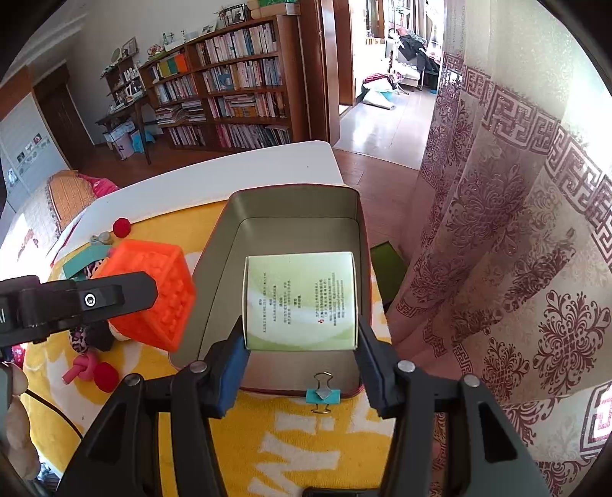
Where along the depth axis is the patterned curtain near (497, 268), counting from the camera?
[A] 21.4 cm [B] 11.5 cm
A
Find the distance between the pale green box near (300, 298) and the camera.
[A] 10.2 cm [B] 6.6 cm [C] 2.7 cm [D] 4.2 cm
A
How far is the teal binder clip near (323, 394) from me, looking through this camera?
[A] 15.0 cm [B] 23.6 cm [C] 58.9 cm [D] 37.3 cm
A
Depth estimate for the point at (210, 85), please.
[A] 136.8 cm [B] 39.1 cm [C] 73.2 cm [D] 255.9 cm
A
Depth reading at the point at (189, 150)?
[A] 203.5 cm [B] 415.2 cm [C] 290.7 cm
A
